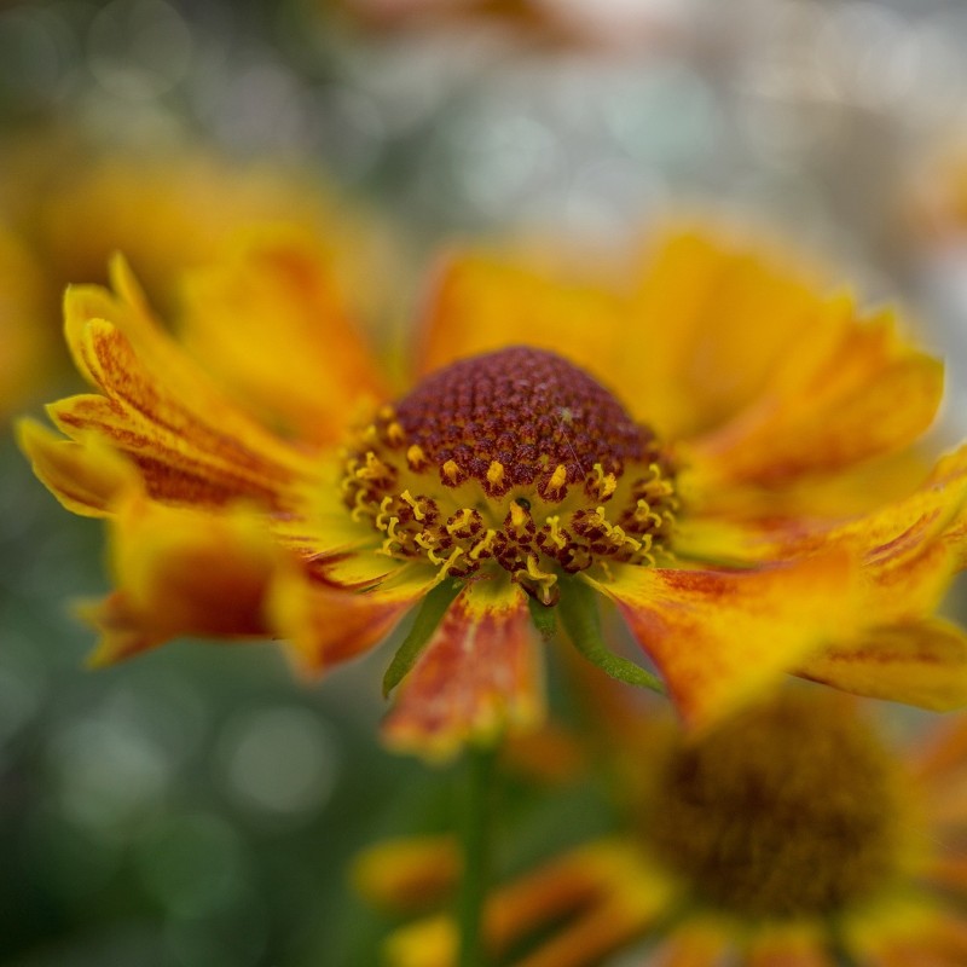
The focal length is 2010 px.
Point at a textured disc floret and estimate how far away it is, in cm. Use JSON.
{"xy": [511, 473], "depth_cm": 12.1}
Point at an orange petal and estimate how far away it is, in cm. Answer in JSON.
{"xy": [733, 626], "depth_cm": 10.3}
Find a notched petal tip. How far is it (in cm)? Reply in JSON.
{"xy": [470, 677], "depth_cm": 10.2}
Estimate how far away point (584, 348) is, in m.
0.16
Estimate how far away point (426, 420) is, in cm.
12.6
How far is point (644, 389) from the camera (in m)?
0.16
